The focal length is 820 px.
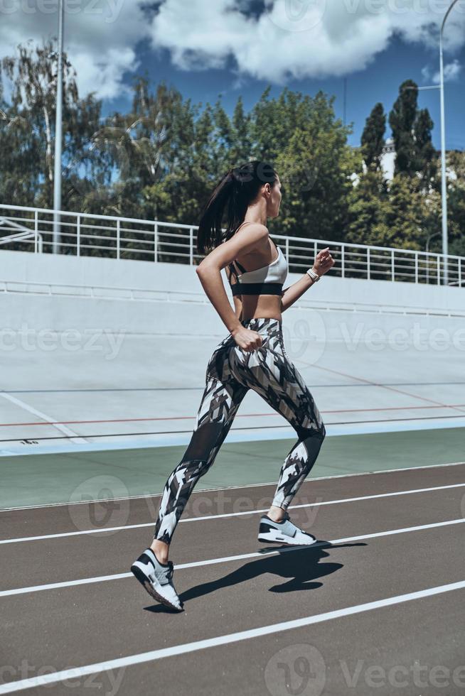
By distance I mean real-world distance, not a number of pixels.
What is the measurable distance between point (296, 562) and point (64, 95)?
138 ft

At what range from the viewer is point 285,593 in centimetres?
445

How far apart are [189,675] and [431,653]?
41.9 inches

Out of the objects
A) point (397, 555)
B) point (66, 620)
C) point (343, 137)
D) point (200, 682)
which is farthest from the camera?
point (343, 137)

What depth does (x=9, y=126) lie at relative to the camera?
42438 millimetres

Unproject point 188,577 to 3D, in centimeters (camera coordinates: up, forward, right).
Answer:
(-135, 480, -26)

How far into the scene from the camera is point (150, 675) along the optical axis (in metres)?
3.32

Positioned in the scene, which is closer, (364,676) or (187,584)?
(364,676)

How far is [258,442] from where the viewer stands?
11.0 metres

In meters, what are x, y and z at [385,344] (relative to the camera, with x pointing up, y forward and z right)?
(0.12, 23.98, 4.49)

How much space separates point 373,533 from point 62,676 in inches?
124

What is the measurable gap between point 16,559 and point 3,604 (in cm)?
97

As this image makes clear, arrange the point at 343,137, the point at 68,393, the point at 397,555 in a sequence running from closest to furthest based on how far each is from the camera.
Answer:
the point at 397,555 → the point at 68,393 → the point at 343,137

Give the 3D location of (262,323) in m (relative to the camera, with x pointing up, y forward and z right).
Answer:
(0.13, 4.48, 0.17)

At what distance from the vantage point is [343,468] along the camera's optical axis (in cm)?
923

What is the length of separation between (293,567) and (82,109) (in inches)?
1670

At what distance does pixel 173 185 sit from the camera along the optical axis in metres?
46.2

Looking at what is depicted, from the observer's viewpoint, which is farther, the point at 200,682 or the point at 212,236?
the point at 212,236

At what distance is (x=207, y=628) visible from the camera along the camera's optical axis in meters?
3.87

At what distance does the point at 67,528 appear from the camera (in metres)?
6.18

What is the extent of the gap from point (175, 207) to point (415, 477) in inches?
1546

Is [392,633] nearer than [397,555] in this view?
Yes

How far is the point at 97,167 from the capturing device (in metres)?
44.5
